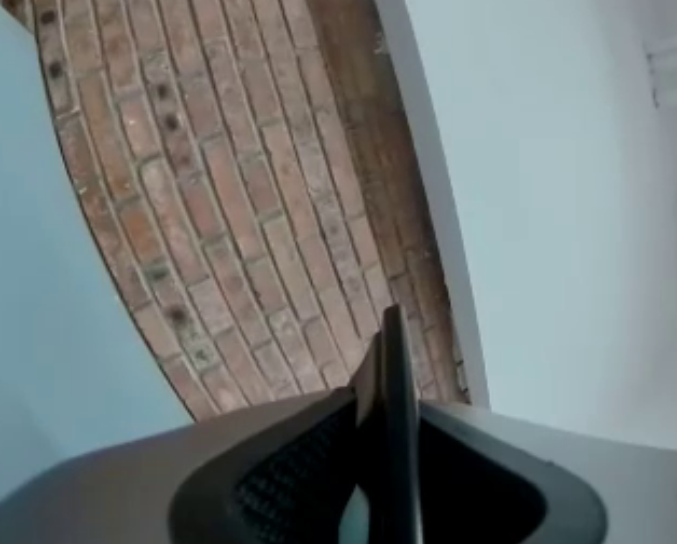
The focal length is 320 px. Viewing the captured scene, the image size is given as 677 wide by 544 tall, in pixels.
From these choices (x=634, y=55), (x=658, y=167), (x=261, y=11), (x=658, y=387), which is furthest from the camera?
(x=658, y=387)

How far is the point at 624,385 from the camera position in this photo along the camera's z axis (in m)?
1.292

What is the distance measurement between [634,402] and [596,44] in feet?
6.420

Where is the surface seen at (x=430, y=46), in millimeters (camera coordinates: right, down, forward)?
(171, -440, 529)

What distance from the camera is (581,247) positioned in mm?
855

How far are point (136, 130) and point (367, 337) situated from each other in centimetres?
66.7

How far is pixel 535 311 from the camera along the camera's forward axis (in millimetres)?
823

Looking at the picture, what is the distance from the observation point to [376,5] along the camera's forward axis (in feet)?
1.968

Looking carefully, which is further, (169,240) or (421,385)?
(421,385)

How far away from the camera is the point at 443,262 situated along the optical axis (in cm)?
77.3

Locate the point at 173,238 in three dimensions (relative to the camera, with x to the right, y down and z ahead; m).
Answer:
(-0.311, -0.058, 0.587)

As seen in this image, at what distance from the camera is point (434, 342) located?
0.894 metres

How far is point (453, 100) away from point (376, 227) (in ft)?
1.079

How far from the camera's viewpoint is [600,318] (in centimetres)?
100.6

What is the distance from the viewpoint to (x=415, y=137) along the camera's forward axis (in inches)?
26.09

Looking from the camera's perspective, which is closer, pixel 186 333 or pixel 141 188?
pixel 141 188

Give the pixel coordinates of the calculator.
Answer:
(391, 521)

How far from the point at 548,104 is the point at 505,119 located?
194 millimetres
